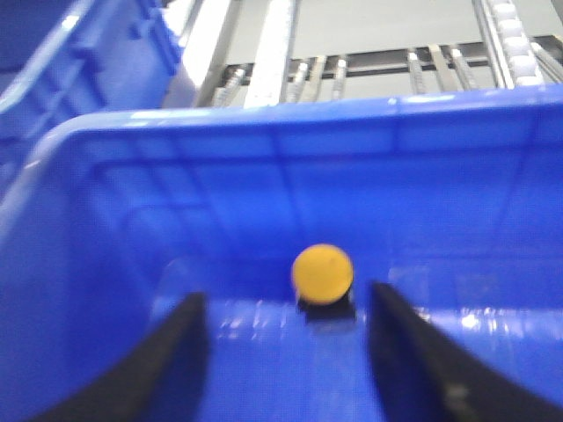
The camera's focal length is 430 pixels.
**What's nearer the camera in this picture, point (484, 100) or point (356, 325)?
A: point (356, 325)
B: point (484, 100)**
B

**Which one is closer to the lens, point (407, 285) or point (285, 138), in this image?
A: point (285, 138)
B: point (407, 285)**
A

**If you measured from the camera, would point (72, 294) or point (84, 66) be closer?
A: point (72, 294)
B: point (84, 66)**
A

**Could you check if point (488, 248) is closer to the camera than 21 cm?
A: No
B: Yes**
A

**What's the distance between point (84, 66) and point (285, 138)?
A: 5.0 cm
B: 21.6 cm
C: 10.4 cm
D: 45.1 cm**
B

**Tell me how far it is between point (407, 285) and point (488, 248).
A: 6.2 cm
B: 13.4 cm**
A

